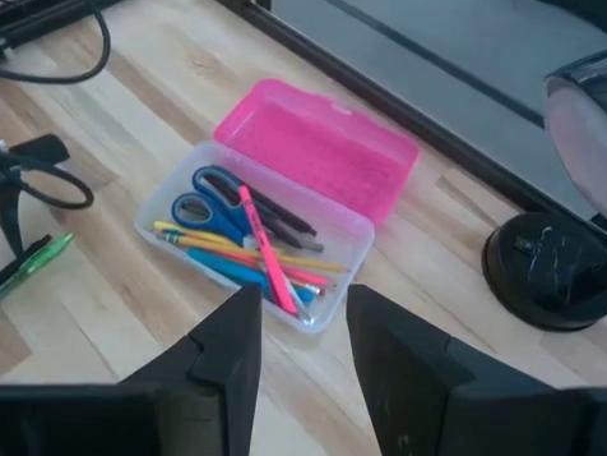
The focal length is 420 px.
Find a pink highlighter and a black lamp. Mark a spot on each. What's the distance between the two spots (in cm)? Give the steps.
Pink highlighter: pixel (278, 279), depth ≈ 39.4 cm
Black lamp: pixel (555, 275), depth ≈ 41.1 cm
Gap in the image plane ≈ 27.8 cm
Depth gap = 41.1 - 39.4 = 1.7 cm
Distance = √(gap in the image plane² + depth gap²) = √(27.8² + 1.7²) = 27.9 cm
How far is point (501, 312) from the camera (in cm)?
42.0
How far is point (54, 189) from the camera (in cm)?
46.4
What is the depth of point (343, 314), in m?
0.41
